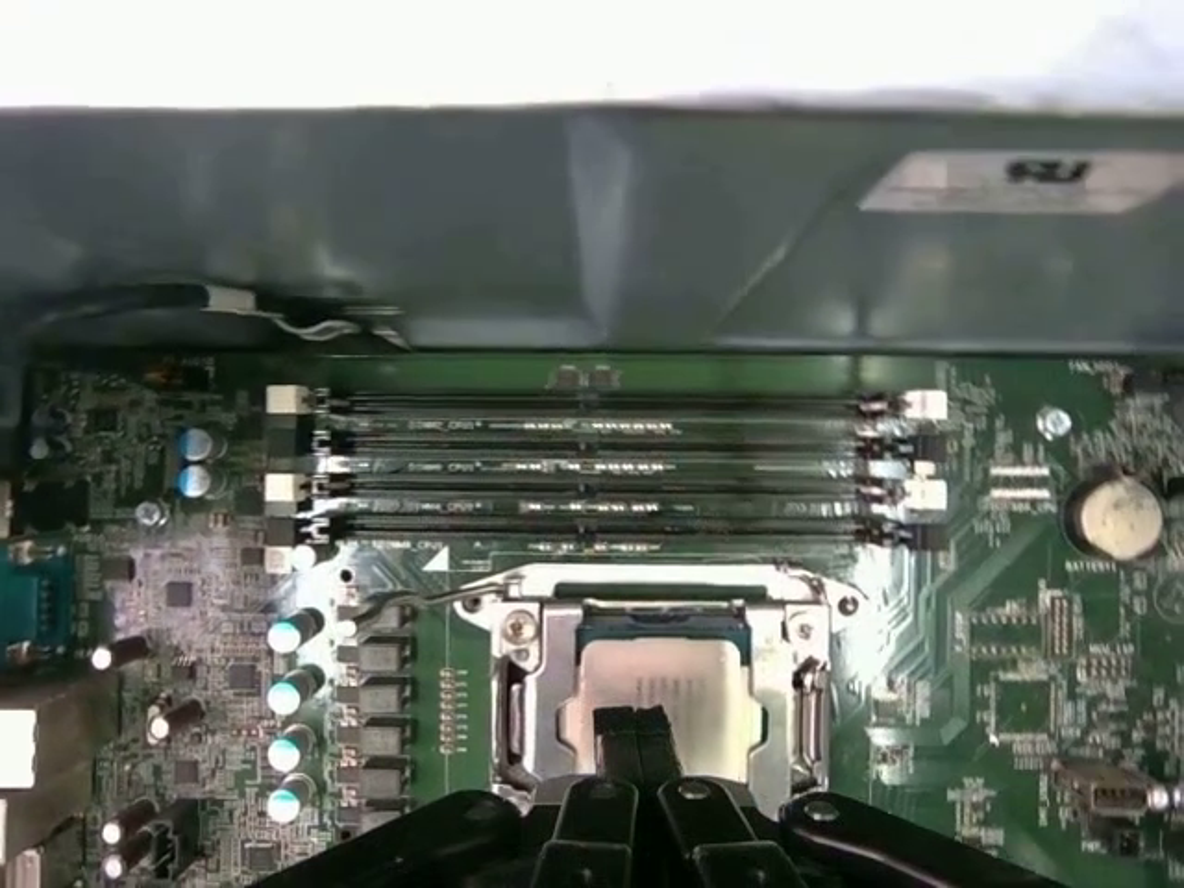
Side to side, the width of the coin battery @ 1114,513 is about 2.3cm.
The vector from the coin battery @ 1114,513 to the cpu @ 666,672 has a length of 11.6cm.
